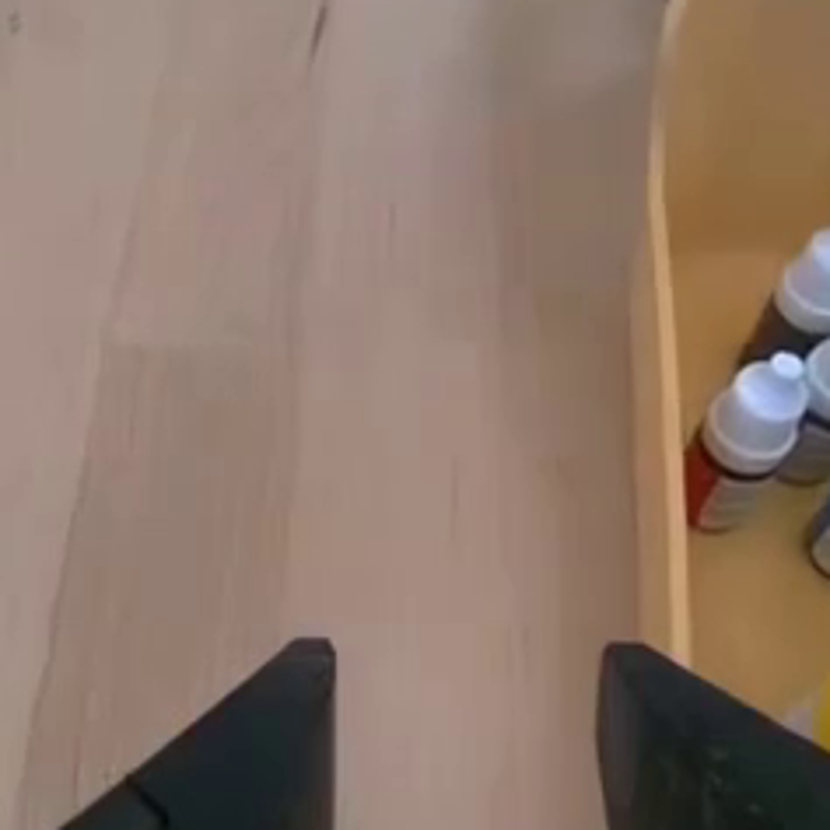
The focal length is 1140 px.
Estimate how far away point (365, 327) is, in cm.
27.5
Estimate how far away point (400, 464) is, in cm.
25.6
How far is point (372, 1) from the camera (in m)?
0.342
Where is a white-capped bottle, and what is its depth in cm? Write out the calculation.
Location: (740, 443)
Opposite edges: (707, 417), (780, 464)
Size in pixels = √((780 - 707)² + (464 - 417)²) = 87 px
Real size ≈ 1.7 cm
Distance from the camera = focal length · real size / size in pixels = 1140 · 1.7 / 87 = 22.3 cm
